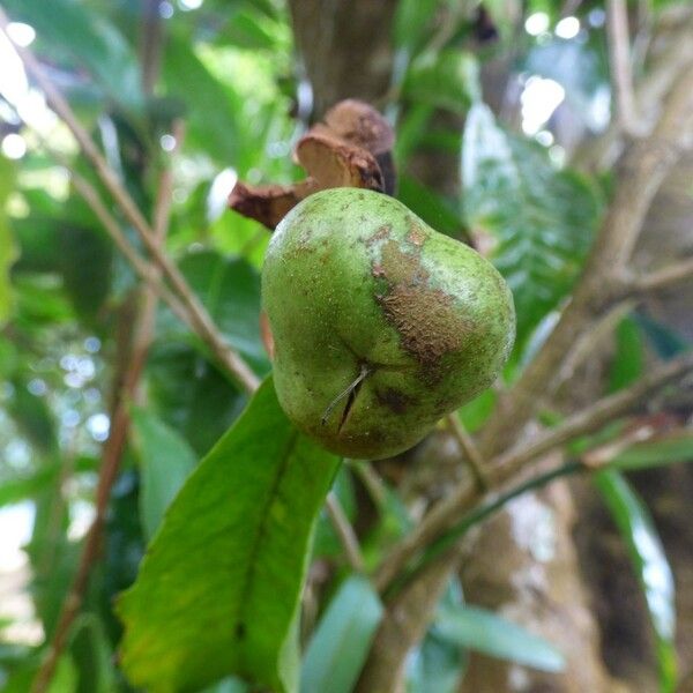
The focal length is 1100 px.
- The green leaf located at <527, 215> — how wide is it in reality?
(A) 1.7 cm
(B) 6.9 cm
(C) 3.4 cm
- C
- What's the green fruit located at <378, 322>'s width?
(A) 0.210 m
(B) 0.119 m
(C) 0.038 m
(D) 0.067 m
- C
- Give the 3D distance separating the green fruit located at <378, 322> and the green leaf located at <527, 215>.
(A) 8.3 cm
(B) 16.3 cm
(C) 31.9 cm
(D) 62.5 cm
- B
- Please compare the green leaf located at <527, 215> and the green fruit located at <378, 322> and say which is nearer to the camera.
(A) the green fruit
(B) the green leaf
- A
